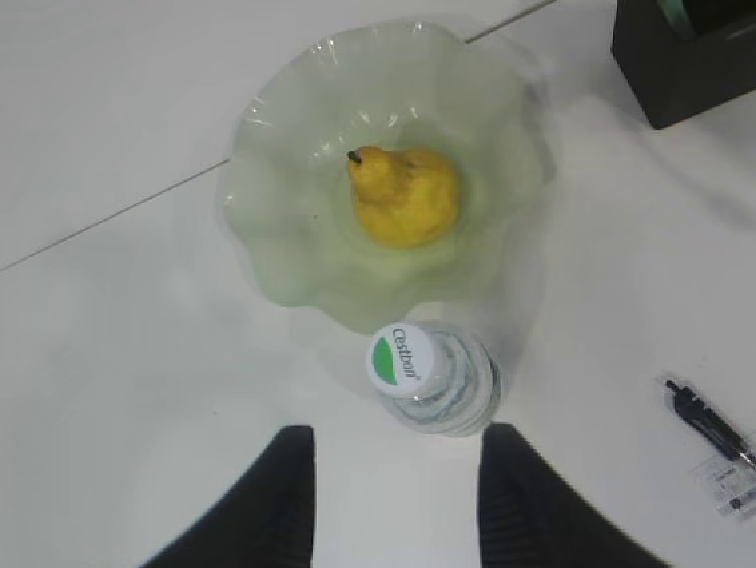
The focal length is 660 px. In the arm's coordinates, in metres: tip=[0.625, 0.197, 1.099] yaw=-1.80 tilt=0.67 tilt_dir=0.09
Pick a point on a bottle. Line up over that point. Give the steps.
Bottle: pixel (433, 374)
Going straight down, the gripper lands at: (510, 476)
Offset right in the picture: about -0.018 m
Offset up in the picture: about 0.040 m
Picture right, in the arm's axes = (cos(yaw), sin(yaw)) = (cos(-1.80), sin(-1.80)) = (-0.227, -0.974)
Picture up, in the arm's axes = (-sin(yaw), cos(yaw)) = (0.974, -0.227)
Move = offset right * picture right + offset up * picture up = -0.018 * (-0.227, -0.974) + 0.040 * (0.974, -0.227) = (0.043, 0.008) m
Goal = tip + move = (0.625, 0.197) + (0.043, 0.008) = (0.668, 0.205) m
Length of the move = sqrt(0.043^2 + 0.008^2) = 0.044 m
Lined up already (within 0.02 m)? 0.044 >= 0.02, so no
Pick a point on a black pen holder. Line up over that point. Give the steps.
Black pen holder: pixel (680, 79)
Going straight down, the gripper lands at: (510, 476)
Offset right in the picture: about 0.112 m
Offset up in the picture: about 0.225 m
Picture right, in the arm's axes = (cos(yaw), sin(yaw)) = (cos(-1.80), sin(-1.80)) = (-0.227, -0.974)
Picture up, in the arm's axes = (-sin(yaw), cos(yaw)) = (0.974, -0.227)
Move = offset right * picture right + offset up * picture up = 0.112 * (-0.227, -0.974) + 0.225 * (0.974, -0.227) = (0.194, -0.160) m
Goal = tip + move = (0.625, 0.197) + (0.194, -0.160) = (0.819, 0.037) m
Length of the move = sqrt(0.194^2 + (-0.160)^2) = 0.251 m
Lined up already (within 0.02 m)? 0.251 >= 0.02, so no
